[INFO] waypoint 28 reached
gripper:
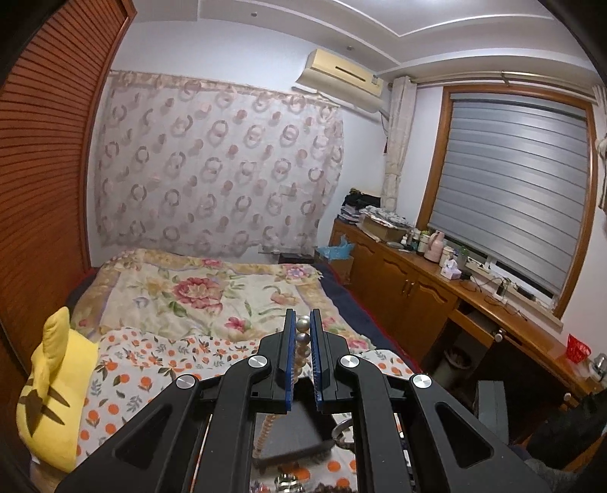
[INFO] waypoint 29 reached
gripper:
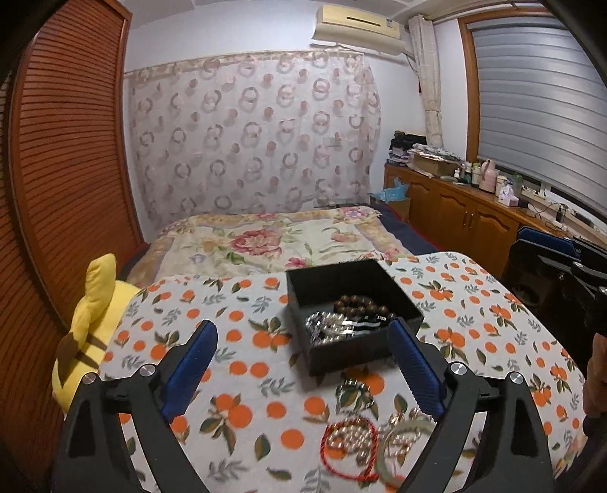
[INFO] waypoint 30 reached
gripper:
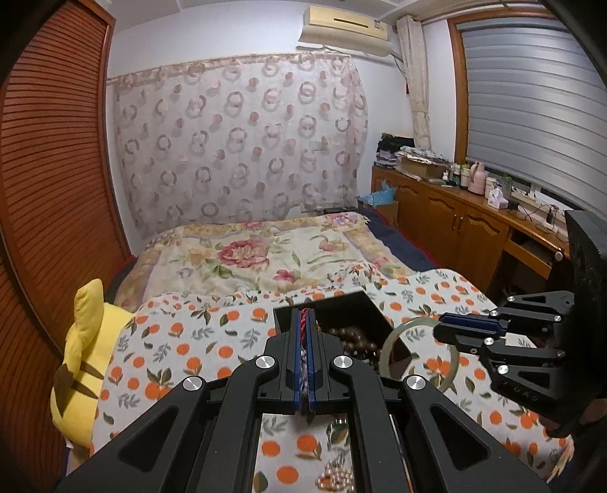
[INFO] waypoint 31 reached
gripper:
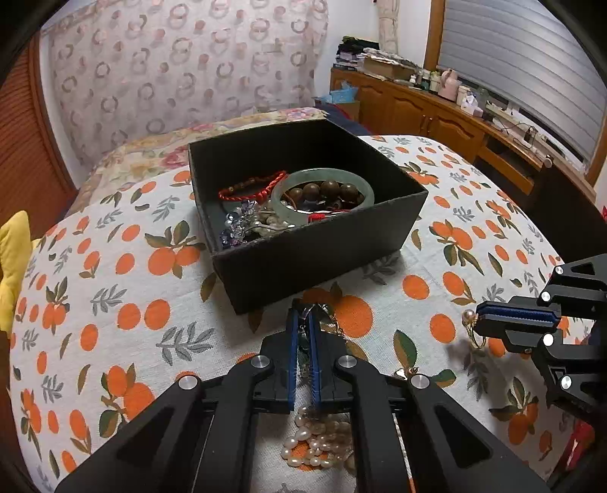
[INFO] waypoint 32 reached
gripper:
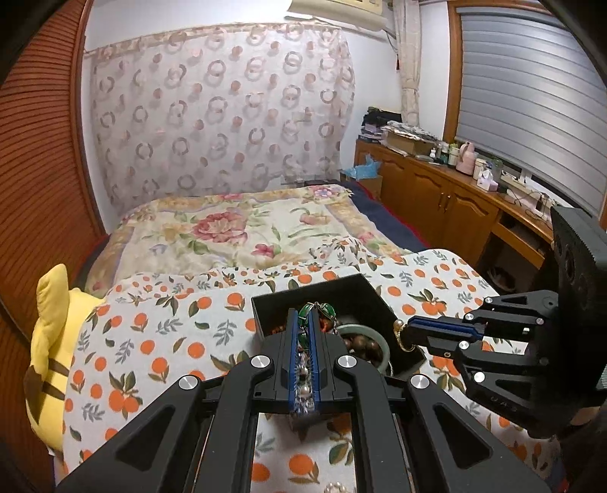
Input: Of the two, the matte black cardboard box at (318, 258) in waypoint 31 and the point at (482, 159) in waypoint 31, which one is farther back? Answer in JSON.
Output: {"result": "point at (482, 159) in waypoint 31"}
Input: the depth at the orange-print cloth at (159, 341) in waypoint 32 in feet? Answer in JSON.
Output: {"result_ft": 0.8}
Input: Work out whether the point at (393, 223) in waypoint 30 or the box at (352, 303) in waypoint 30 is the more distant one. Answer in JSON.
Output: {"result": "point at (393, 223) in waypoint 30"}
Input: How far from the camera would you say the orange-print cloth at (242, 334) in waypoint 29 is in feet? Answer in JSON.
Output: {"result_ft": 0.9}
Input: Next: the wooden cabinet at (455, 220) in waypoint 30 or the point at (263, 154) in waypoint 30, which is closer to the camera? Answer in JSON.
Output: {"result": "wooden cabinet at (455, 220) in waypoint 30"}
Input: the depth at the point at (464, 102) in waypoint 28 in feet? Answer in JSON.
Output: {"result_ft": 4.6}
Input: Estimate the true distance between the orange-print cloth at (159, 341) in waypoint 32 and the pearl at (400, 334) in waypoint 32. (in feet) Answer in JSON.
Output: {"result_ft": 0.9}
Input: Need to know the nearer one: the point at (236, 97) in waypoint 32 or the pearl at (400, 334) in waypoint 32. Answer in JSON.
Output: {"result": "pearl at (400, 334) in waypoint 32"}
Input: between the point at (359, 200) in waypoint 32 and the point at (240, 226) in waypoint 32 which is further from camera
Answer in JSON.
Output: {"result": "point at (359, 200) in waypoint 32"}
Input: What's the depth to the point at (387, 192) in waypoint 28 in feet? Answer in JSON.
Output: {"result_ft": 7.0}
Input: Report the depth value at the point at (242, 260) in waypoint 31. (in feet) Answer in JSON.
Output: {"result_ft": 0.3}
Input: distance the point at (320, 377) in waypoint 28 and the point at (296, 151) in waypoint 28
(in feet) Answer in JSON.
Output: {"result_ft": 7.1}
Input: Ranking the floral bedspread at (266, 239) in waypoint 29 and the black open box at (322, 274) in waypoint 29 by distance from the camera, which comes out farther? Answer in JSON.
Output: {"result": "floral bedspread"}
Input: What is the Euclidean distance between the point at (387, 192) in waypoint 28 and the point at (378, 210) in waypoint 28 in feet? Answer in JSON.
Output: {"result_ft": 1.1}
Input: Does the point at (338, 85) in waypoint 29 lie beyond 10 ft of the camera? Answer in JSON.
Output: {"result": false}
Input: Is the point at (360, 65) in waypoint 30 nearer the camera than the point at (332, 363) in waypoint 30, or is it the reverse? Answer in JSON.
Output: {"result": "point at (332, 363) in waypoint 30"}
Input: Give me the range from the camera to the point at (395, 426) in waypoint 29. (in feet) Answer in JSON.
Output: {"result_ft": 0.5}
